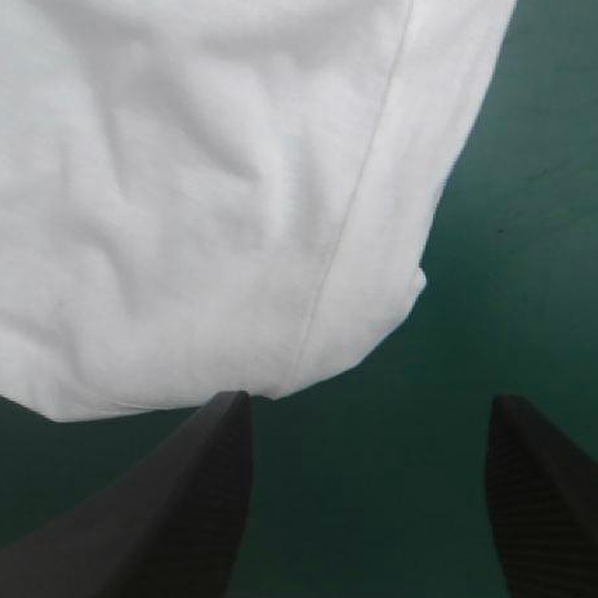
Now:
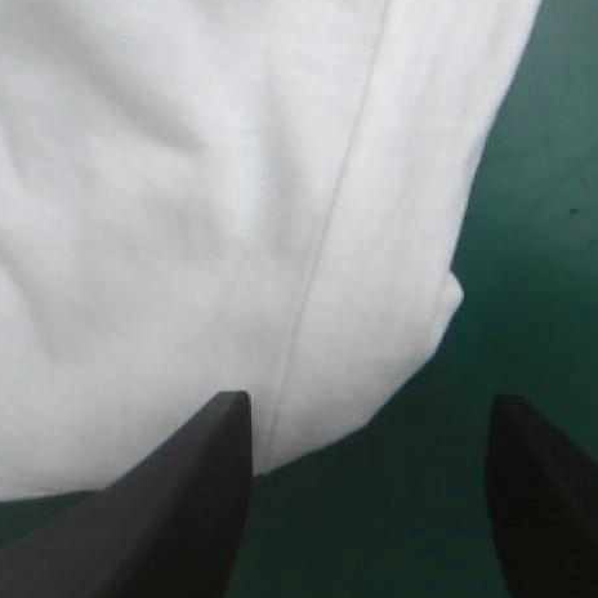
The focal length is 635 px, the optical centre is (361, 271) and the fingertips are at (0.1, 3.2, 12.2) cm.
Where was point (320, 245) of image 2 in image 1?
[335, 243]
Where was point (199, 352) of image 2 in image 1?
[245, 313]
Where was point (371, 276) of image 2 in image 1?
[369, 265]
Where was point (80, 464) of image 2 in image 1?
[154, 390]
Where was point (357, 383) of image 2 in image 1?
[356, 334]
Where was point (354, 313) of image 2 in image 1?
[357, 288]
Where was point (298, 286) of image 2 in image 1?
[319, 269]
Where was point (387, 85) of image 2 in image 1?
[383, 144]
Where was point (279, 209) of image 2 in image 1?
[306, 219]
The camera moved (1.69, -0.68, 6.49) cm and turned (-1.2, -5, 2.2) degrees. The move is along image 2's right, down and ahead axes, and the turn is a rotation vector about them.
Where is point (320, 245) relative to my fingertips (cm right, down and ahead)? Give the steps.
In image 1: (335, 243)
Lens distortion: small
Without the rotation = (335, 243) rotated by (1.2, 5, -2.2) degrees = (389, 230)
Parallax in x = 389 - 320 = 69 px
Pixels from centre = 389 - 361 = 28 px
Depth = (focal length * move right - pixels from centre * move ahead) / parallax = (635 * 1.69 - 28 * 6.49) / 69 = (1073.15 - 181.72) / 69 = 891.43 / 69 = 12.9 cm
Right of the camera = (x - centre x) * depth / focal length = (320 - 361) * 12.9 / 635 = -0.8 cm
Down from the camera = (y - centre y) * depth / focal length = (245 - 271) * 12.9 / 635 = -0.5 cm
From the fingertips = (right, down, depth) - fingertips = (-0.8, -0.5, 12.9) - (0.1, 3.2, 12.2) = (-0.9, -3.7, 0.7) cm
Between the fingers? no
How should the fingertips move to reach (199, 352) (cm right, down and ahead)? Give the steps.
In image 1: (245, 313)
Lens distortion: small
Without the rotation = (245, 313) rotated by (1.2, 5, -2.2) degrees = (303, 303)
Parallax in x = 303 - 199 = 104 px
Pixels from centre = 303 - 361 = -58 px
Depth = (focal length * move right - pixels from centre * move ahead) / parallax = (635 * 1.69 - (-58) * 6.49) / 104 = (1073.15 - (-376.42)) / 104 = 1449.57 / 104 = 13.9 cm
Right of the camera = (x - centre x) * depth / focal length = (199 - 361) * 13.9 / 635 = -3.5 cm
Down from the camera = (y - centre y) * depth / focal length = (352 - 271) * 13.9 / 635 = 1.8 cm
From the fingertips = (right, down, depth) - fingertips = (-3.5, 1.8, 13.9) - (0.1, 3.2, 12.2) = (-3.6, -1.4, 1.7) cm
Between the fingers? no
